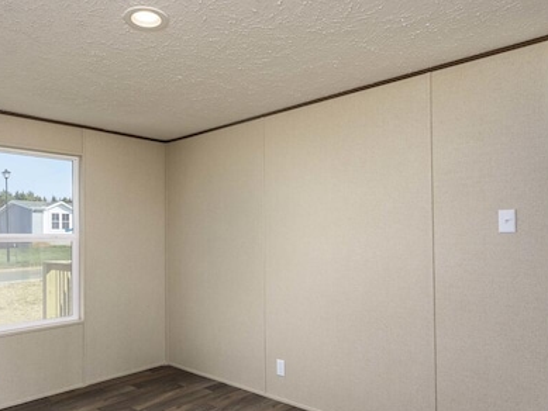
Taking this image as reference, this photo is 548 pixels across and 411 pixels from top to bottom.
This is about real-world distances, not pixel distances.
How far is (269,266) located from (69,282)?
1813 mm

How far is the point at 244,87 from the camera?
9.96ft

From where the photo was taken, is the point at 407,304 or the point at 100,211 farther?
the point at 100,211

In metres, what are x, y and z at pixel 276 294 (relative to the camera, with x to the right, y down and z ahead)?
(0.01, 0.74, 3.55)

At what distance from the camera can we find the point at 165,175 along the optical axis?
4.55 metres

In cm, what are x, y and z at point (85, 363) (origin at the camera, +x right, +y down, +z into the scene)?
(-171, 143, 370)

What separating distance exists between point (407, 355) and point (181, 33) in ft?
7.66

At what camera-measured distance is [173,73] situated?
2.72 meters

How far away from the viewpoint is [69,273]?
147 inches

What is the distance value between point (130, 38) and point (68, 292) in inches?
97.5

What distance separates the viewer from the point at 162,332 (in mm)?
4425

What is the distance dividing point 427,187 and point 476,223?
0.36 metres

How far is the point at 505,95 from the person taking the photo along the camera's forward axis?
8.46ft

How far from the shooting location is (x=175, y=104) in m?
3.34

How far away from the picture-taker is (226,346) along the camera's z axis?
3.92 metres

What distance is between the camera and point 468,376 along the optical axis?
2.60 m

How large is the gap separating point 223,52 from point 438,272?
5.96ft

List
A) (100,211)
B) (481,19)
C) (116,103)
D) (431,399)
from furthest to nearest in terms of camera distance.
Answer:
1. (100,211)
2. (116,103)
3. (431,399)
4. (481,19)

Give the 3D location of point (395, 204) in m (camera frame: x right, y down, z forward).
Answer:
(0.78, 0.00, 2.94)

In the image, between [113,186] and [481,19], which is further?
[113,186]

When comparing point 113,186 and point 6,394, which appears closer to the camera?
point 6,394

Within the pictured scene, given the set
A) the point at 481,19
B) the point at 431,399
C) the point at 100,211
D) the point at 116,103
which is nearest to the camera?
the point at 481,19

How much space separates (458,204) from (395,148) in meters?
0.54
